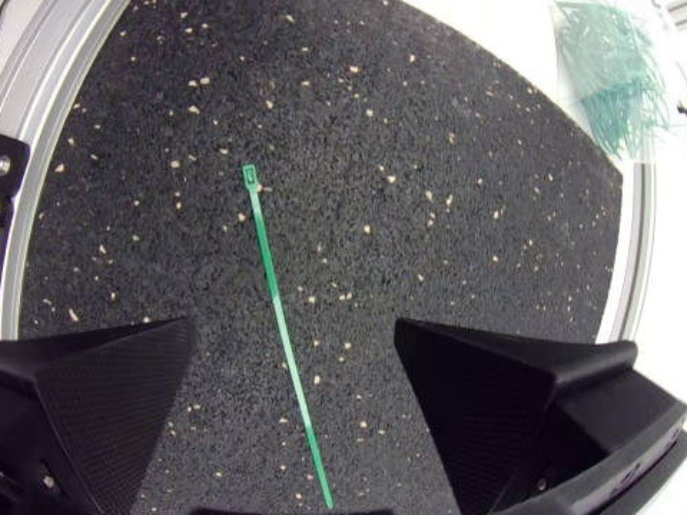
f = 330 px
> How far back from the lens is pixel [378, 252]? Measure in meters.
Close to 0.223 m.
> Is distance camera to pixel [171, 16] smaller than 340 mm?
yep
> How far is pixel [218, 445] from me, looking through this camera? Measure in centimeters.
20.2 cm from the camera.
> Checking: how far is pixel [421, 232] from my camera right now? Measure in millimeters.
Estimated at 231 mm.
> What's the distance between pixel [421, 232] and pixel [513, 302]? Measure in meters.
Somewhere around 0.118 m.
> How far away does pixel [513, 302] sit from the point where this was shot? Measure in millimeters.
263 mm or so.
